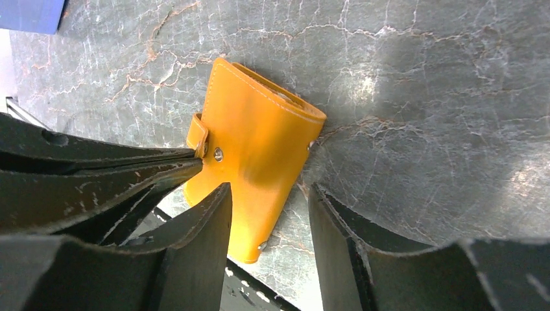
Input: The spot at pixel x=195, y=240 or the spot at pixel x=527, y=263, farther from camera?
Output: spot at pixel x=195, y=240
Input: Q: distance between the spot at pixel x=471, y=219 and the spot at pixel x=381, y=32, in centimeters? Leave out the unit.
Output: 8.6
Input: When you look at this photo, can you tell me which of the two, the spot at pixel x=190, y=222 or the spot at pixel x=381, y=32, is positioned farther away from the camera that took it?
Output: spot at pixel x=381, y=32
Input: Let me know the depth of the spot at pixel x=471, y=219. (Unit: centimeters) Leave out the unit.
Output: 11.0
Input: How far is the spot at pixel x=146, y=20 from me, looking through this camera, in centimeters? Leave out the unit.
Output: 22.7
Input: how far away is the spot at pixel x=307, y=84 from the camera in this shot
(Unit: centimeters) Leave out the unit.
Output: 14.6
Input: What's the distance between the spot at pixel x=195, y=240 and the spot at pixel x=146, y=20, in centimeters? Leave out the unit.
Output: 21.7
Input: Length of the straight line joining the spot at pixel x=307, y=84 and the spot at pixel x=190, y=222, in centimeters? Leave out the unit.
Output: 9.2
